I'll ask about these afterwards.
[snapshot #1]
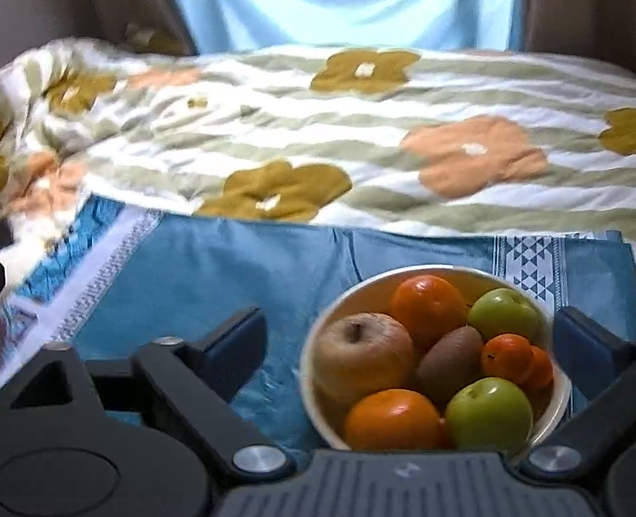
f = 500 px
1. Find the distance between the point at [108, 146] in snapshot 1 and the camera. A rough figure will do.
~48 in
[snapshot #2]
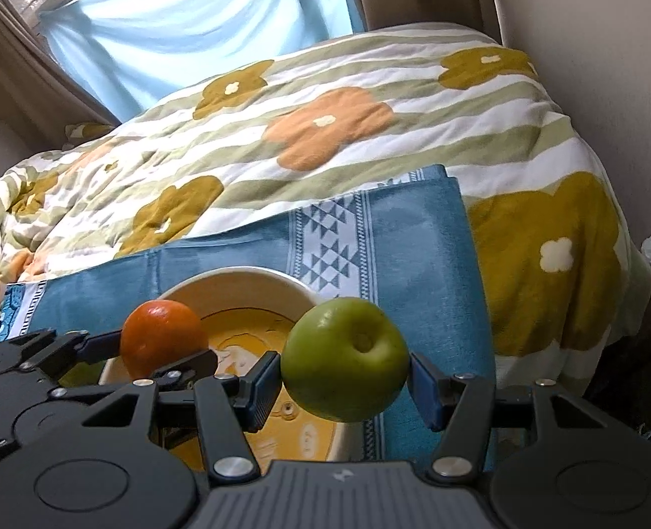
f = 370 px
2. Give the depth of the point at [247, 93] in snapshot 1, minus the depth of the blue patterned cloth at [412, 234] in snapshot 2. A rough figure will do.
40 in
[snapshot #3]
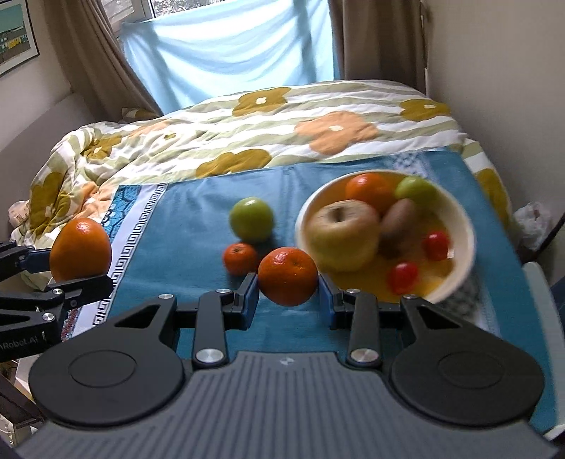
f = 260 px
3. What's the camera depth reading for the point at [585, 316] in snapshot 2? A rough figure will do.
~16 in
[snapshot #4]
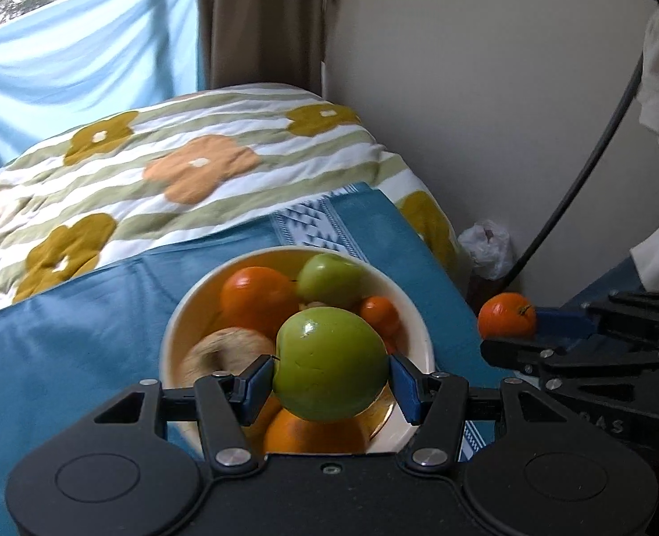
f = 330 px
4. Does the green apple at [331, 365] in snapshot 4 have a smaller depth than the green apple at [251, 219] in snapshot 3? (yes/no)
Yes
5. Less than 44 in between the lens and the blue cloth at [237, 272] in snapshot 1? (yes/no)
Yes
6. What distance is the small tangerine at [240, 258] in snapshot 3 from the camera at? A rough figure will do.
~11 in
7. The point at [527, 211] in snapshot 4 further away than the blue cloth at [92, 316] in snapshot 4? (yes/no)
Yes
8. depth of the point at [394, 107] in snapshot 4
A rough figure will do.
~40 in
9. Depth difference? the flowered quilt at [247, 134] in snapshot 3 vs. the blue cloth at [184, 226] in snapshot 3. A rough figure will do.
~23 in
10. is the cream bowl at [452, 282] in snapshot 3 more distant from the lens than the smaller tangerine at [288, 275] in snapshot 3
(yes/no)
Yes
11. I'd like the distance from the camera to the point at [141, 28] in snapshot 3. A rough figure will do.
~46 in
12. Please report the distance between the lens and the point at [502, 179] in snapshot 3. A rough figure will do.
~30 in
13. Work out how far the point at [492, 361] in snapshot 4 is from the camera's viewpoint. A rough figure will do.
~6 in
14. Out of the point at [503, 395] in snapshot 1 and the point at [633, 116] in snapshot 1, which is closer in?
The point at [503, 395] in snapshot 1
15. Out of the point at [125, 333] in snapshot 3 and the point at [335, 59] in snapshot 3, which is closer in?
The point at [125, 333] in snapshot 3
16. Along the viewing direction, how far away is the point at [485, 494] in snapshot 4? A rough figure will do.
~2 in
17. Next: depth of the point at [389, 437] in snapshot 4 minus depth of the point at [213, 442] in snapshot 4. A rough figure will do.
~6 in
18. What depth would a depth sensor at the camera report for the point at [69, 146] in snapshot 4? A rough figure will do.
~32 in
